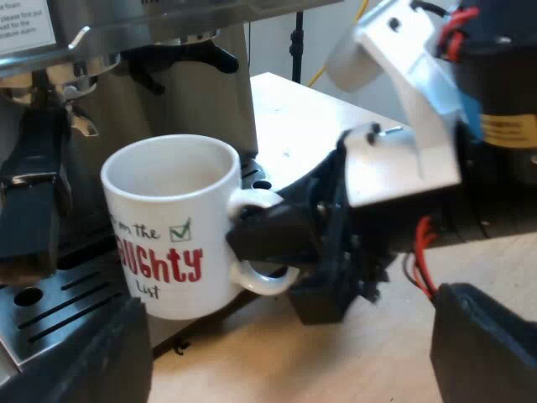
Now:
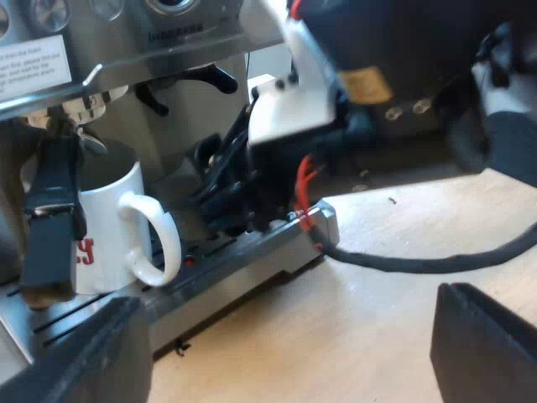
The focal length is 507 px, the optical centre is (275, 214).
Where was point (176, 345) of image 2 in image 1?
[175, 343]
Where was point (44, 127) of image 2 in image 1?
[29, 102]
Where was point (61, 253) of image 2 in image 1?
[41, 226]
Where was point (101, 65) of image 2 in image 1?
[89, 28]
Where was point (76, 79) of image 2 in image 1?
[61, 41]
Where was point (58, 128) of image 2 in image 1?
[43, 101]
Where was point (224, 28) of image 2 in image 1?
out of view
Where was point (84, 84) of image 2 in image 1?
[70, 47]
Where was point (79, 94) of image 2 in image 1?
[65, 58]
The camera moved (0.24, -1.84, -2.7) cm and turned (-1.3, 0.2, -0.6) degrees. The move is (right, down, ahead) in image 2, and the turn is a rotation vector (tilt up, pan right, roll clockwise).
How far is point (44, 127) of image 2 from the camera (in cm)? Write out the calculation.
In image 1: (29, 102)
Lens distortion: small
With the camera's turn undone = (29, 102) rotated by (1.3, -0.2, 0.6) degrees = (27, 87)
Parallax in y = 87 - 127 = -40 px
Pixels from centre = 87 - 214 = -127 px
Depth = (focal length × move down - pixels from centre × move ahead) / parallax = (507 × (-1.84) - (-127) × (-2.7)) / (-40) = (-932.88 - 342.9) / (-40) = -1275.78 / (-40) = 31.9 cm
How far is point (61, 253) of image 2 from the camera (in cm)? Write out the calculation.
In image 1: (41, 226)
Lens distortion: small
With the camera's turn undone = (41, 226) rotated by (1.3, -0.2, 0.6) degrees = (39, 212)
Parallax in y = 212 - 253 = -41 px
Pixels from centre = 212 - 214 = -2 px
Depth = (focal length × move down - pixels from centre × move ahead) / parallax = (507 × (-1.84) - (-2) × (-2.7)) / (-41) = (-932.88 - 5.4) / (-41) = -938.28 / (-41) = 22.9 cm
